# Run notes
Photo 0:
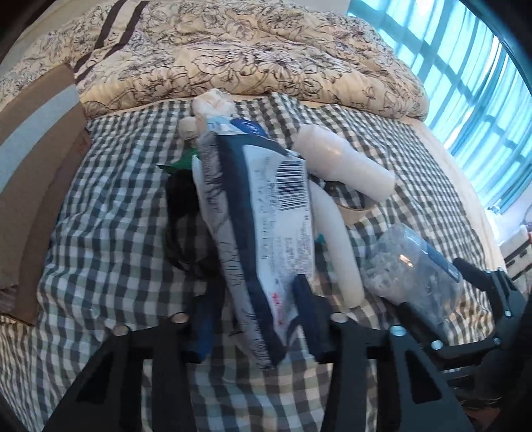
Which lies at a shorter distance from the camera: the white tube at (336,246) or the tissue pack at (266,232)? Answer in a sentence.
Comparing the white tube at (336,246) and the tissue pack at (266,232), the smaller distance from the camera belongs to the tissue pack.
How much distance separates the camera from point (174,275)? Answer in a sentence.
Along the camera's viewing axis, point (174,275) is 14.3 cm out.
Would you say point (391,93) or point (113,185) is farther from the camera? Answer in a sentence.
Measured from the camera, the farther of point (391,93) and point (113,185) is point (391,93).
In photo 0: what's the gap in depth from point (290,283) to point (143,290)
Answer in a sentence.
The distance from the camera to point (143,290) minus the distance to point (290,283) comes out to 3.1 cm.
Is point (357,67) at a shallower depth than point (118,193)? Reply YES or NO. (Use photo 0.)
NO
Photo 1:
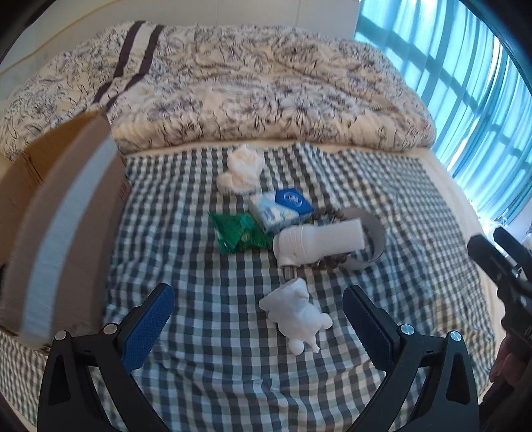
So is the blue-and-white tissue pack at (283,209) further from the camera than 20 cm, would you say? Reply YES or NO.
YES
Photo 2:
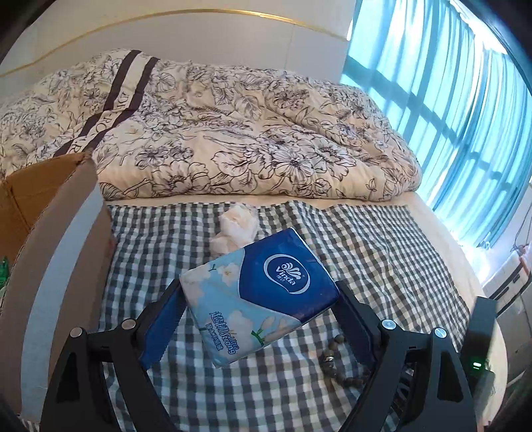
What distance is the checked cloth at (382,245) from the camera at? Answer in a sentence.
The distance from the camera to the checked cloth at (382,245) is 31.5 cm.
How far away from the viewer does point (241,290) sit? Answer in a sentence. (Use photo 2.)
The camera sees point (241,290) at a depth of 8.6 cm.
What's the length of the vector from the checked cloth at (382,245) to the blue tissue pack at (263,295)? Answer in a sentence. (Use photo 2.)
distance from the checked cloth at (382,245) to the blue tissue pack at (263,295) is roughly 31.8 cm
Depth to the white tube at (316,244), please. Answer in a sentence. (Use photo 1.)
Looking through the camera, the white tube at (316,244) is about 20.2 cm away.
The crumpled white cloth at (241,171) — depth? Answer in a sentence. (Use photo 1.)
The crumpled white cloth at (241,171) sits 26.4 cm from the camera.
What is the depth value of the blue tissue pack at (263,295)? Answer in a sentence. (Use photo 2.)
From the lens, the blue tissue pack at (263,295) is about 8.5 cm away.
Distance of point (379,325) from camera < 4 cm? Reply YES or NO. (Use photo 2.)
NO
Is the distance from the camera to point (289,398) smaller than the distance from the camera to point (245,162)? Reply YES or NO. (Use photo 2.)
YES
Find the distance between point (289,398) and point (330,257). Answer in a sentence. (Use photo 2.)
The estimated distance from point (330,257) to point (289,398) is 20.9 cm.
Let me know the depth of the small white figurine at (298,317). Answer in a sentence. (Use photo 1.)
The small white figurine at (298,317) appears at a camera distance of 16.9 cm.
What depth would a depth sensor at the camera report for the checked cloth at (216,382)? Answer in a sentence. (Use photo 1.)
The checked cloth at (216,382) lies at roughly 14.2 cm from the camera.
